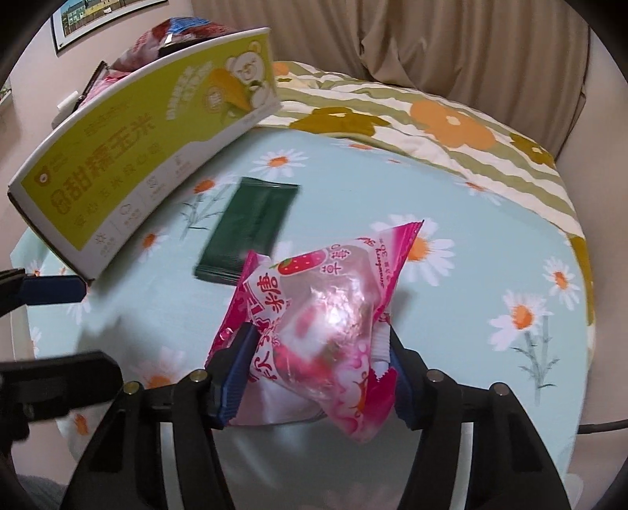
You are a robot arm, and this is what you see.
Operator: Does point <161, 325> appear deeper in the image than point <445, 116>? True or false?
Robot: False
Operator: the depth at point <241, 430>? [mm] No need to be exact.
Robot: ~92 mm
Operator: Looking at this photo, what's the depth of point <142, 372>? [mm] No need to be exact.
Robot: ~108 mm
Operator: Estimate the true distance between point <361, 101> and point <304, 144>. [mm] No need to be exact.
Robot: ~605 mm
Operator: Depth of point <237, 260> from the viewer? [mm] No need to be exact.
Robot: ~143 mm
